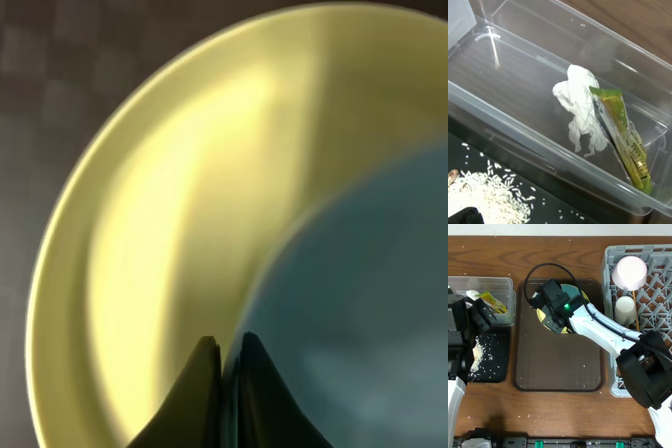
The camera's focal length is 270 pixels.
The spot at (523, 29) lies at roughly 35.1 cm from the camera.
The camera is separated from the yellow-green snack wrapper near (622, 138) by 29.0 cm.
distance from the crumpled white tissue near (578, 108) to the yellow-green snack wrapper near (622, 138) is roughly 6.1 cm
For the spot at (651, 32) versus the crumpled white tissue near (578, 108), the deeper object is the spot at (651, 32).
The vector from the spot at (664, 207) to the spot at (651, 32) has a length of 29.8 cm.
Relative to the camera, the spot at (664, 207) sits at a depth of 20.6 cm.
